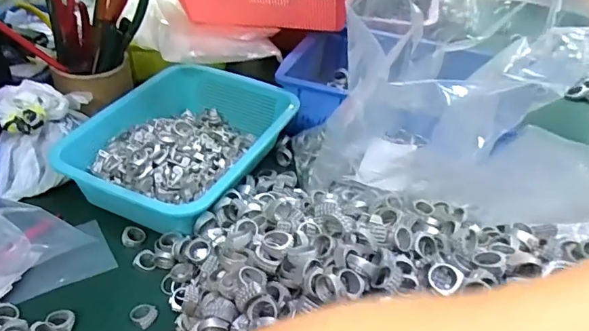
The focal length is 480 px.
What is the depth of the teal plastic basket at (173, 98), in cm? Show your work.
Edges: (102, 209), (237, 74)
Actual size ≈ 22.1 cm
Size in the image = √((237 - 102)² + (209 - 74)²) = 191 px
Distance = focal length × actual size / size in the image = 480 × 22.1 / 191 = 55.5 cm
